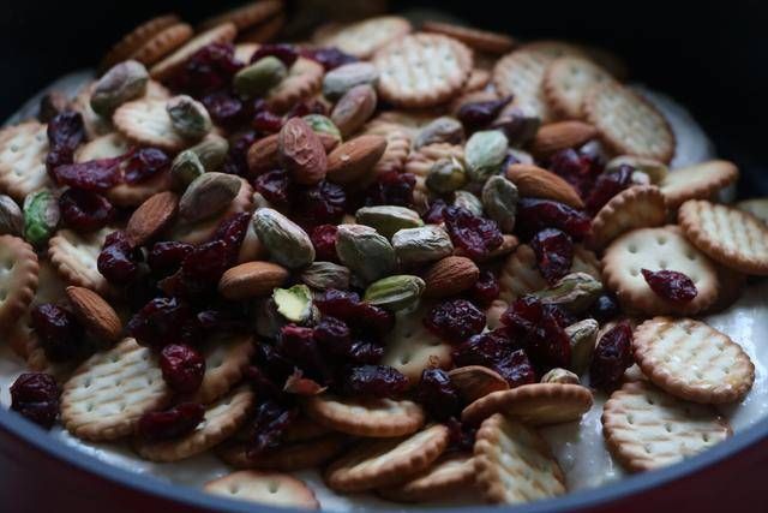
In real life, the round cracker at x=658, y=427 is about 35 millimetres long.
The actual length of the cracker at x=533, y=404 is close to 35 millimetres.
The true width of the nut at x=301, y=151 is 14 millimetres.
